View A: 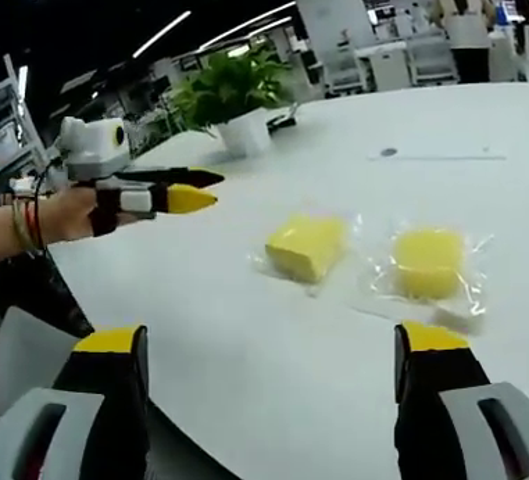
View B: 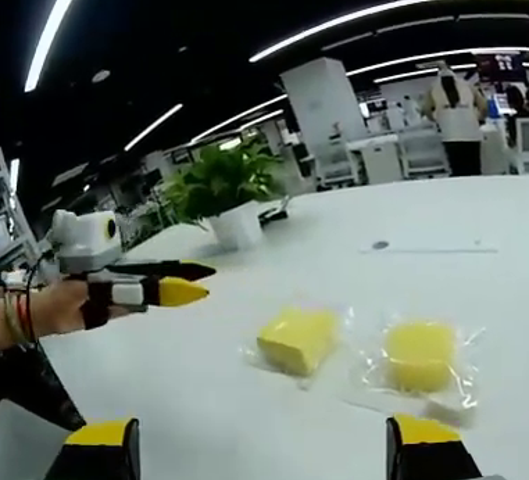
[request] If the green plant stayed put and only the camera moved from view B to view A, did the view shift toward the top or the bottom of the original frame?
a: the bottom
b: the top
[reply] a
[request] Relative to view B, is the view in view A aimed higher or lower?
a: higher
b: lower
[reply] b
